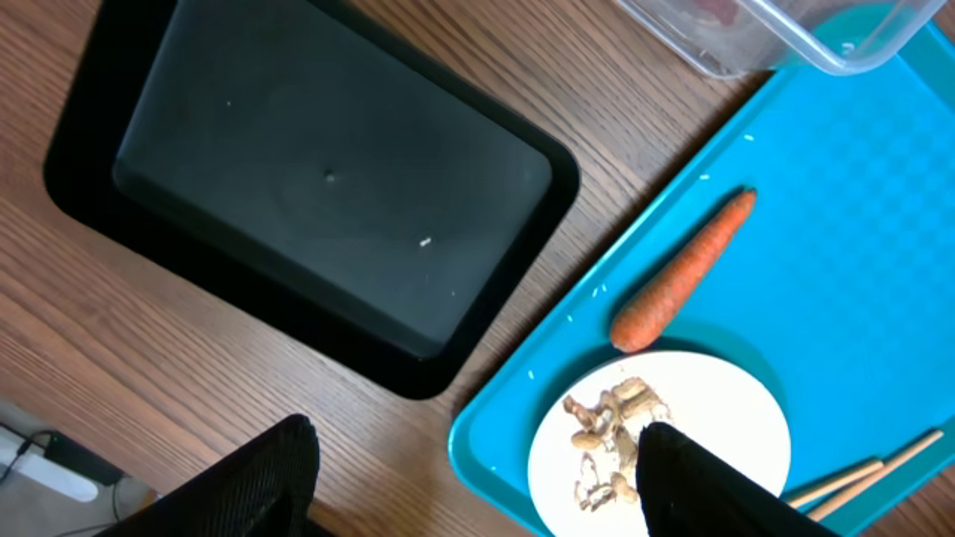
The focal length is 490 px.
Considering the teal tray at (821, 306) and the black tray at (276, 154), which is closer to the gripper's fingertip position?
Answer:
the black tray
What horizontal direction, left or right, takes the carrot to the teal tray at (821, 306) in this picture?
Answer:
right
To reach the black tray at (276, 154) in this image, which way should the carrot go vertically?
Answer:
up
